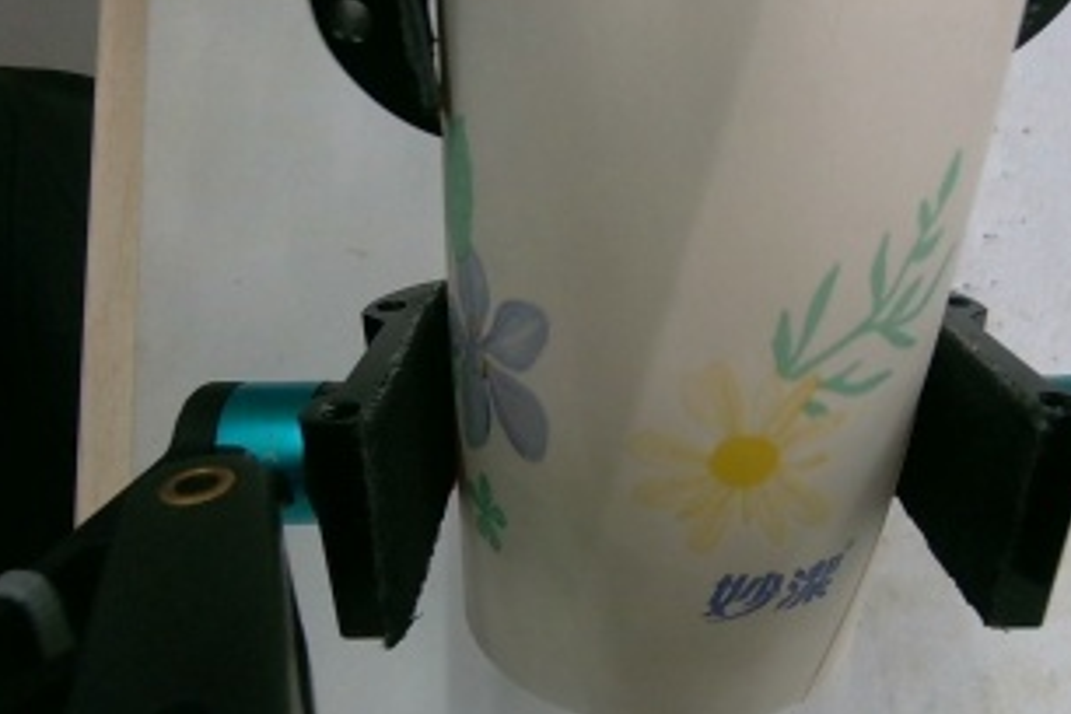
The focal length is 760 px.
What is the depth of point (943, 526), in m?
0.078
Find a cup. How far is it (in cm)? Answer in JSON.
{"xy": [722, 113], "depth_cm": 5.3}
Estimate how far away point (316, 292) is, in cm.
16.2
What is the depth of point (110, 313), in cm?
15.5
